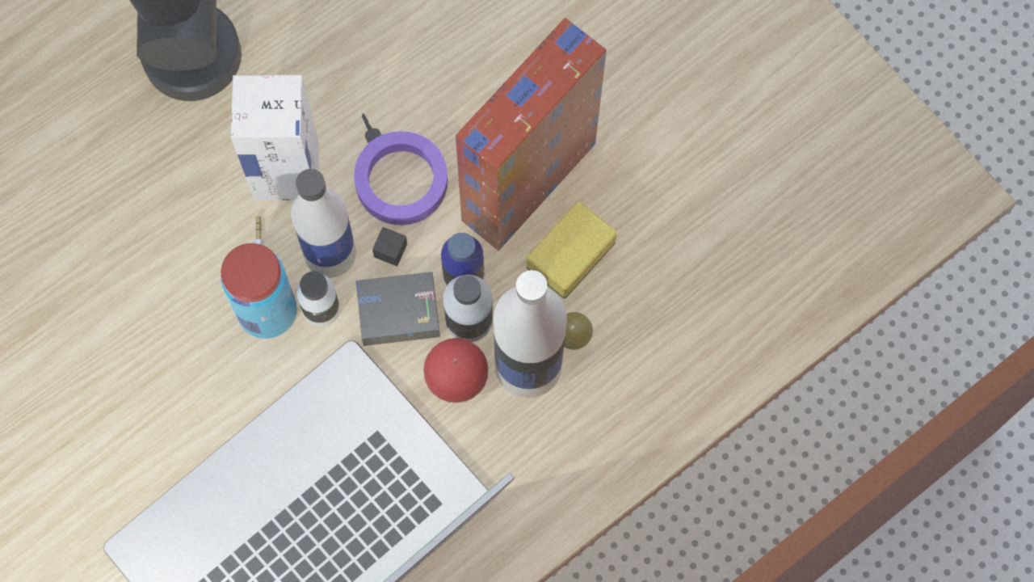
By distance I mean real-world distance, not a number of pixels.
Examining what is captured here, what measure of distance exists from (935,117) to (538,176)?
0.495 m

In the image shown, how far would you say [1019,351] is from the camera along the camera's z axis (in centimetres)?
156.9

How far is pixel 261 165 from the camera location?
2.087m

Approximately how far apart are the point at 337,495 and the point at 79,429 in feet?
0.988

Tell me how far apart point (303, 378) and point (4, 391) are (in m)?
0.337

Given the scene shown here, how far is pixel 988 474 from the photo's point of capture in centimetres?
272.6

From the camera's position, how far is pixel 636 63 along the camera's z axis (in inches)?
88.56

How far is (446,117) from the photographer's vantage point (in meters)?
2.227

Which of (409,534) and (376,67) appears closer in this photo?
(409,534)

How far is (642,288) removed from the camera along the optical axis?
2166mm

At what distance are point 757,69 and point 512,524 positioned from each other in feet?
2.025

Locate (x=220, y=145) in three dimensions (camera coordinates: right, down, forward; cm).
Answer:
(-34.7, -17.1, 221.6)

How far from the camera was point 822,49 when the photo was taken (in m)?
2.256

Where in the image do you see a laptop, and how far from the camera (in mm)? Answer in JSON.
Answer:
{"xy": [311, 491], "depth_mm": 2080}

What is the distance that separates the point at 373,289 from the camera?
6.999 ft

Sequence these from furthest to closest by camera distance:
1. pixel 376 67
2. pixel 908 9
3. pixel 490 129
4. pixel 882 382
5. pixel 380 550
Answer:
pixel 908 9, pixel 882 382, pixel 376 67, pixel 380 550, pixel 490 129

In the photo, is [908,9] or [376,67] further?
[908,9]

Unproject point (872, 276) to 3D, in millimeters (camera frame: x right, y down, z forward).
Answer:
(408, -16, 2171)
